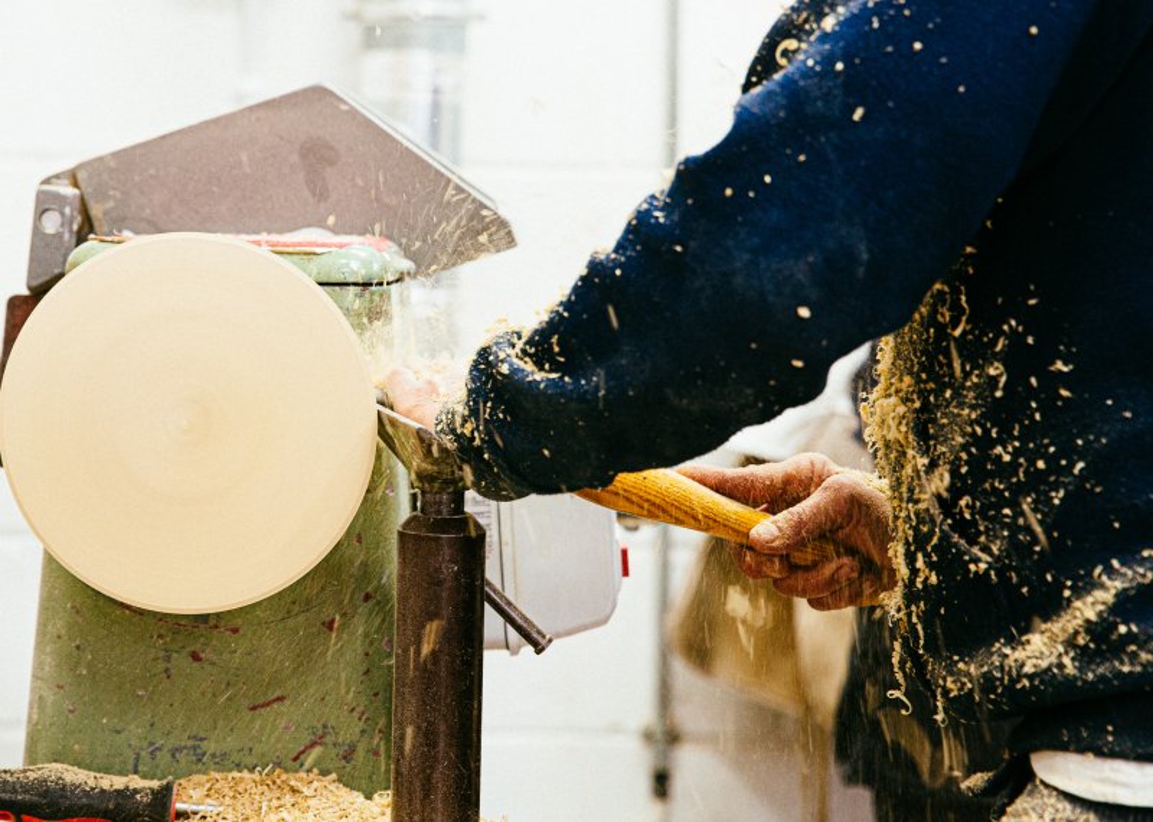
Say the depth of the metal stand. Answer: 1.058 m.
Range to the wooden tool handle at pixel (692,509)? Answer: 1.131 m.
Do you think the point at (696,240) or the point at (307,439) is closer to the camera? Answer: The point at (696,240).
depth of the point at (114,421) Answer: 1.100 m.
What's the z-distance of the point at (361,271) from the camera? Answer: 1.188 m.
How distant is the metal stand at pixel (438,664) from the wooden tool handle at pixel (692,509)? Answer: 0.192 m.
Next, the distance between the point at (307,439) and the point at (361,271). Answer: 0.140 m.
